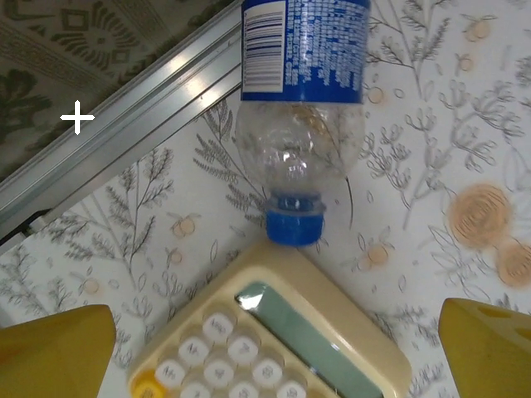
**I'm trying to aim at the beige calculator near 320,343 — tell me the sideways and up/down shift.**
Aiming the tool tip at the beige calculator near 320,343 without moving forward requires 1.1 in to the right and 3.0 in down.

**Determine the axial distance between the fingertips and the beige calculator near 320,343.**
For the fingertips to be even with the beige calculator near 320,343, the arm must advance 2.2 in.

